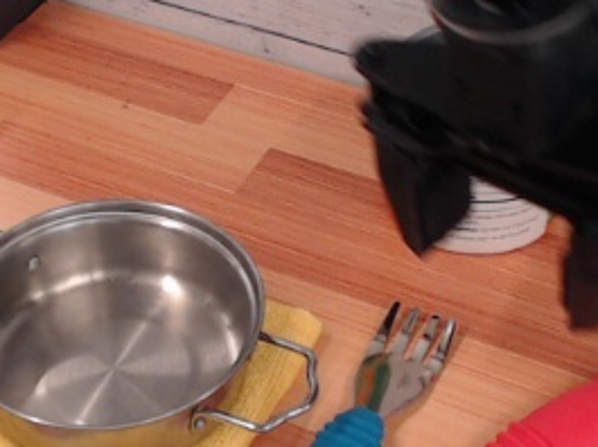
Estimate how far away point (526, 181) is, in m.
0.375
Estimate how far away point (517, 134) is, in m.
0.352
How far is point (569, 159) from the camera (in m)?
0.350
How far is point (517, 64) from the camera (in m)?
0.333
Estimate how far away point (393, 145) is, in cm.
38.8
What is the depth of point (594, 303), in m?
0.379
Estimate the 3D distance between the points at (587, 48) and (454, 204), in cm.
8.5
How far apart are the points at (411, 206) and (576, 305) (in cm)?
5.6
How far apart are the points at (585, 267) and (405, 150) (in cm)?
6.0
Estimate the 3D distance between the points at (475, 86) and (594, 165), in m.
0.036
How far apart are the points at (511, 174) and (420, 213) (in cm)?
3.7
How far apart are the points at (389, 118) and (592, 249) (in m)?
0.070
